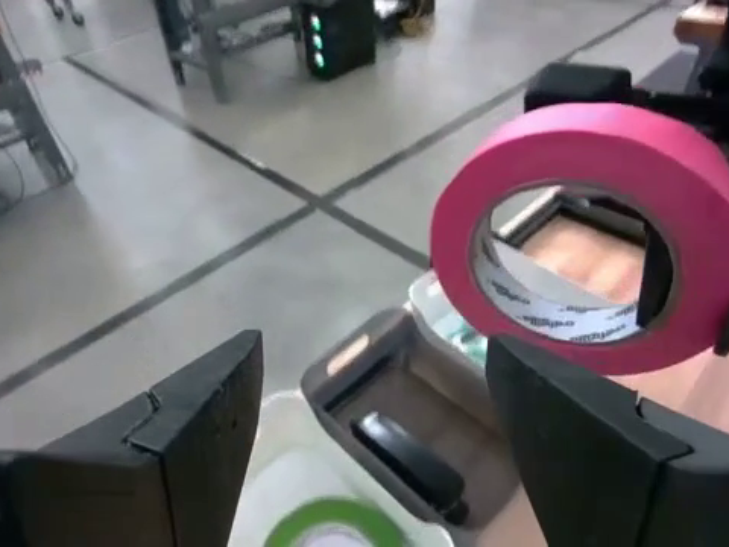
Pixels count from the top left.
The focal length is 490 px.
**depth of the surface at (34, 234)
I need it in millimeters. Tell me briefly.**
Looking through the camera, the surface at (34, 234) is about 2335 mm away.

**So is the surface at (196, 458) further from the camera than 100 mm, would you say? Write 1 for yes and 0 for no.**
0

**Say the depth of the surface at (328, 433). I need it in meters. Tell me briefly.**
The surface at (328, 433) appears at a camera distance of 0.417 m.

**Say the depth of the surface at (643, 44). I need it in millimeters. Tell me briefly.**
Along the camera's viewing axis, the surface at (643, 44) is 3579 mm out.

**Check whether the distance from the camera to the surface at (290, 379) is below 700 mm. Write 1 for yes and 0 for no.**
0

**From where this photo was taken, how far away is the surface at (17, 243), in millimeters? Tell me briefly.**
The surface at (17, 243) appears at a camera distance of 2292 mm.

